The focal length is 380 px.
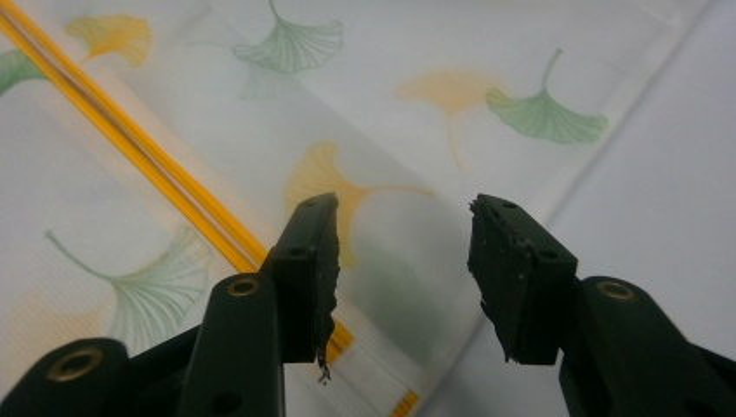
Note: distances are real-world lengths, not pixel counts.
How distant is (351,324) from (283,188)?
63 mm

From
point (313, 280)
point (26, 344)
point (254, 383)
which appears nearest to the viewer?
point (254, 383)

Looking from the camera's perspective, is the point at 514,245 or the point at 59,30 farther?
the point at 59,30

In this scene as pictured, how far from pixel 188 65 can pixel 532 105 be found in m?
0.17

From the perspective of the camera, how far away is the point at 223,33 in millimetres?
197

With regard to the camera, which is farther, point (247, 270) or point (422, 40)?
point (422, 40)

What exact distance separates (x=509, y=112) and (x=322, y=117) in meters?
0.09

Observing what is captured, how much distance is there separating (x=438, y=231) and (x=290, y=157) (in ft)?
0.23

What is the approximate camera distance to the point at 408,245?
0.15m

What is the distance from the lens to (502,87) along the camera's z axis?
189mm

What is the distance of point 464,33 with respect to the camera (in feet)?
0.67

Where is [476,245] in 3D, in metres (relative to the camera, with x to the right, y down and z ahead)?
(0.029, 0.010, 0.102)

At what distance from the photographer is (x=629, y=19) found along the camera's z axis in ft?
0.71

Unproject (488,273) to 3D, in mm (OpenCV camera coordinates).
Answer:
(30, 16, 92)

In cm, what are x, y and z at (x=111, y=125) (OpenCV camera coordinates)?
(-11.6, -3.7, 17.0)

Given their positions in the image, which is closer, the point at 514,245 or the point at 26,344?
the point at 514,245

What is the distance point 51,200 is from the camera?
15.5 centimetres

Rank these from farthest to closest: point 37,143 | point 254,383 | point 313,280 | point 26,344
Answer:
1. point 37,143
2. point 26,344
3. point 313,280
4. point 254,383

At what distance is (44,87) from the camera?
0.585 ft

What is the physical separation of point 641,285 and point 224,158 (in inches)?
7.08

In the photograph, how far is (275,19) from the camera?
20.3cm

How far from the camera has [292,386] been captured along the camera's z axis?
0.416ft

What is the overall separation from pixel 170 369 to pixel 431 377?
93 millimetres
